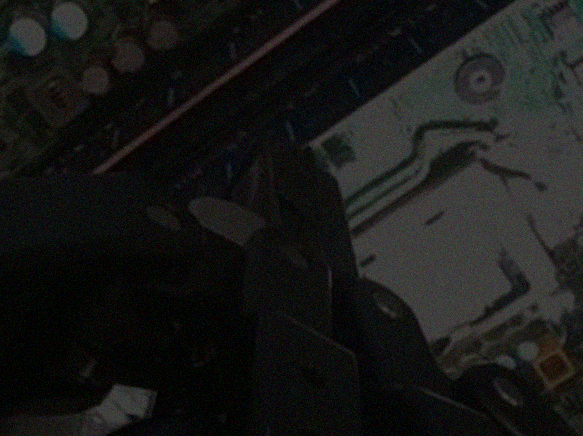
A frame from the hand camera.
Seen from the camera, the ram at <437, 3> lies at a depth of eighteen centimetres.
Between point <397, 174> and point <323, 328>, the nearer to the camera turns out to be point <323, 328>.
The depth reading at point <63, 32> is nineteen centimetres.
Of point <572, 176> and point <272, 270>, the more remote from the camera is point <572, 176>.
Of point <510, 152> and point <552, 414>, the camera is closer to point <552, 414>.
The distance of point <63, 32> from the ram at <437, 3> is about eight centimetres.
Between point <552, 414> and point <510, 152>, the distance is eleven centimetres.
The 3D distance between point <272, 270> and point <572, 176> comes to fourteen centimetres.
